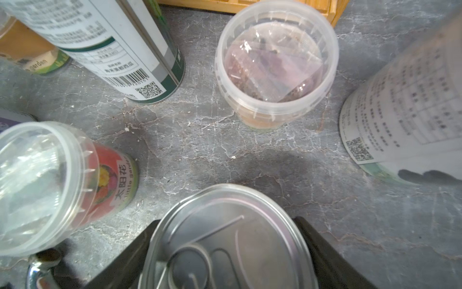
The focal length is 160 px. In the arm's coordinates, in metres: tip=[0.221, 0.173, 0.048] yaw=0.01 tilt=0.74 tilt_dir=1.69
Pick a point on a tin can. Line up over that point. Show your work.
Tin can: at (227, 240)
Spot straight below the gripper: (228, 232)
Error right in the image ~ 0.001 m
Error up in the image ~ 0.001 m
Image right, in the arm's axes = (cos(yaw), sin(yaw)) = (cos(0.01), sin(0.01)) = (1.000, 0.010)
Image up, in the arm's axes = (-sin(yaw), cos(yaw)) = (-0.010, 1.000)
Move = error right * image right + error up * image up = 0.001 * (1.000, 0.010) + 0.001 * (-0.010, 1.000) = (0.001, 0.001) m
Goal = tip + move = (0.221, 0.173) + (0.001, 0.001) = (0.222, 0.174) m
Length of the move = sqrt(0.001**2 + 0.001**2) = 0.001 m
Already lined up (within 0.02 m)? 0.001 < 0.02, so yes
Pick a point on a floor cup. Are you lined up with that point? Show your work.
Floor cup: at (69, 181)
Spot straight below the gripper: (228, 232)
Error right in the image ~ -0.084 m
Error up in the image ~ 0.026 m
Image right, in the arm's axes = (cos(yaw), sin(yaw)) = (cos(0.01), sin(0.01)) = (1.000, 0.010)
Image up, in the arm's axes = (-sin(yaw), cos(yaw)) = (-0.010, 1.000)
Move = error right * image right + error up * image up = -0.084 * (1.000, 0.010) + 0.026 * (-0.010, 1.000) = (-0.084, 0.025) m
Goal = tip + move = (0.221, 0.173) + (-0.084, 0.025) = (0.137, 0.198) m
Length of the move = sqrt((-0.084)**2 + 0.025**2) = 0.088 m
Lined up (within 0.02 m)? 0.088 >= 0.02, so no
